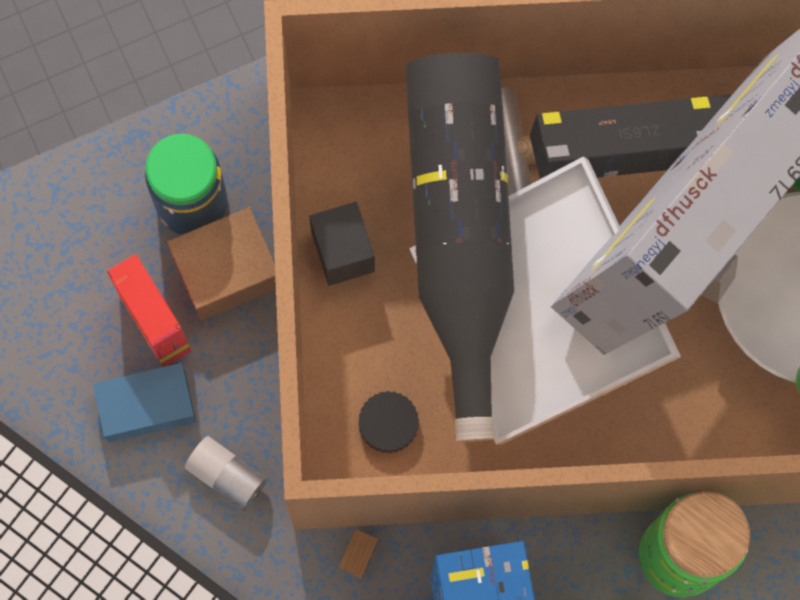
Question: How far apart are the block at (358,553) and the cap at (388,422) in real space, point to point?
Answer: That's roughly 11 cm.

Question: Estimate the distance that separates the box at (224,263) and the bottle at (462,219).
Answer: 23 cm or so.

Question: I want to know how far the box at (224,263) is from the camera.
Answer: It's 166 cm away.

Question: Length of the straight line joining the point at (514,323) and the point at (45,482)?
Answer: Best guess: 41 cm.

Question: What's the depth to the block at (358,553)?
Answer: Somewhere near 163 cm.

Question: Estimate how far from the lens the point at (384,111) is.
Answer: Estimated at 173 cm.

